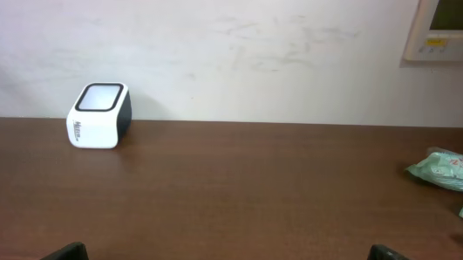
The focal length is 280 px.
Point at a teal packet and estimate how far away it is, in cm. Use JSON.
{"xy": [461, 173], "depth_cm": 38.9}
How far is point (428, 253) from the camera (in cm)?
31.2
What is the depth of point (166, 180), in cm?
43.2
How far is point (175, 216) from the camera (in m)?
0.361
